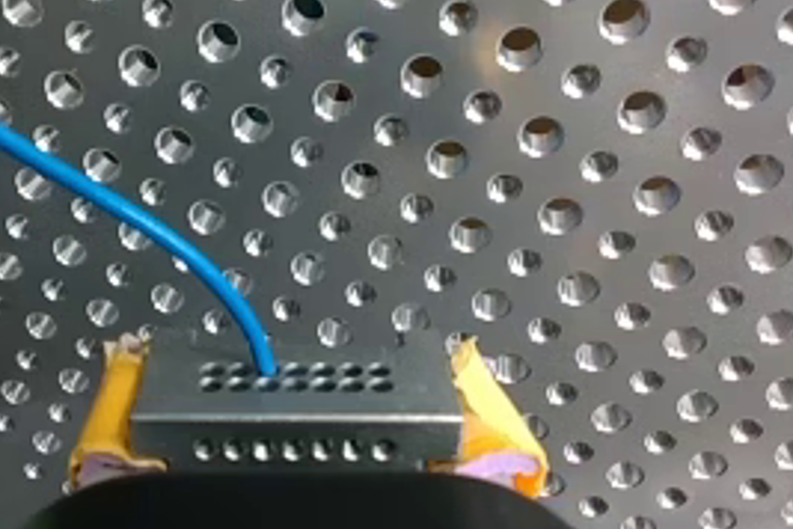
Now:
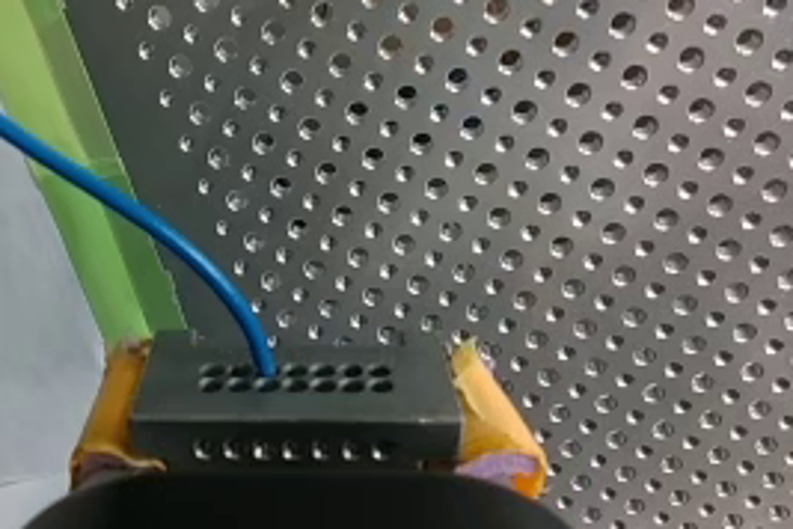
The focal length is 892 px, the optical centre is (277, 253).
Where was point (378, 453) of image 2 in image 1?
moved
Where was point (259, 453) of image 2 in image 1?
moved
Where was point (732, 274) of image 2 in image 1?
[677, 314]
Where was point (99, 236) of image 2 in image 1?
out of view
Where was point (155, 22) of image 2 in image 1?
out of view
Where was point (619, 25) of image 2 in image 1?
out of view
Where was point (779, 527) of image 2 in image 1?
out of view
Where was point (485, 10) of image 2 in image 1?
out of view
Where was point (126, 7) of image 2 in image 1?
out of view
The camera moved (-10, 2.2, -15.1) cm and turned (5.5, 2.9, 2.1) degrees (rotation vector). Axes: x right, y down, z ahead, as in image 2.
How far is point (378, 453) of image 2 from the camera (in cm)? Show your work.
Match in image 1: it moved, so can't triangulate
Depth ≈ 11.0 cm
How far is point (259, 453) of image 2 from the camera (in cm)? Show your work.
Match in image 1: it moved, so can't triangulate
Depth ≈ 11.1 cm
